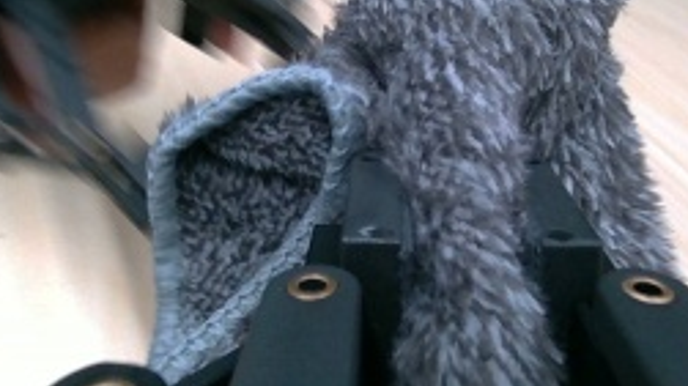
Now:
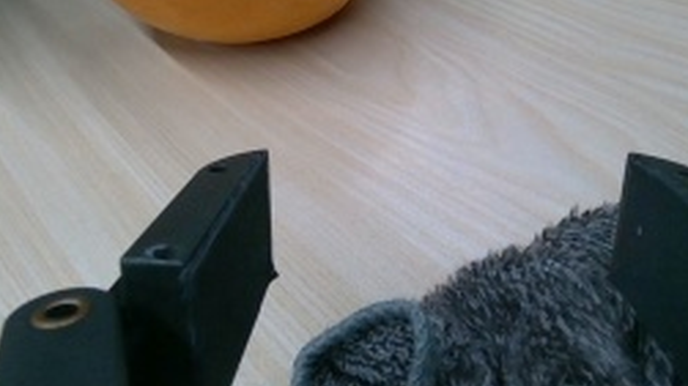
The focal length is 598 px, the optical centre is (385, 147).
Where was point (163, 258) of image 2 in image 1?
on the gripper
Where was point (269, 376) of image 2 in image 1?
out of view
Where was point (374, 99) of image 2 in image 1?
hidden
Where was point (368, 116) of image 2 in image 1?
hidden
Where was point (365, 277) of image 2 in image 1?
out of view
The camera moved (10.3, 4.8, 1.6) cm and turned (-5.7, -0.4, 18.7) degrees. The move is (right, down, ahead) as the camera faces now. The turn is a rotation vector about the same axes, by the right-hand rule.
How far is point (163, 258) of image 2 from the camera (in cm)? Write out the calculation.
In image 1: it moves with the camera, so can't triangulate
Depth ≈ 6.9 cm
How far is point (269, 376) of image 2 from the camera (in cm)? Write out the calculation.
In image 1: out of view, so can't triangulate
Depth ≈ 15.9 cm
